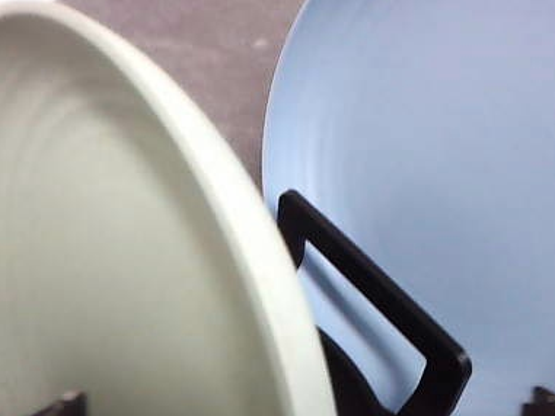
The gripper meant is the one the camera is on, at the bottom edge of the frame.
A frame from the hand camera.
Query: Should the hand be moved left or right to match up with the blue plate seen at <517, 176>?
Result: right
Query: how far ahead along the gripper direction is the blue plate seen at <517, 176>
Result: 0.124m
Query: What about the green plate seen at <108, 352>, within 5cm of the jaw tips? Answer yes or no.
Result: no
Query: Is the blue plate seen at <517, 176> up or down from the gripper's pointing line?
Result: up
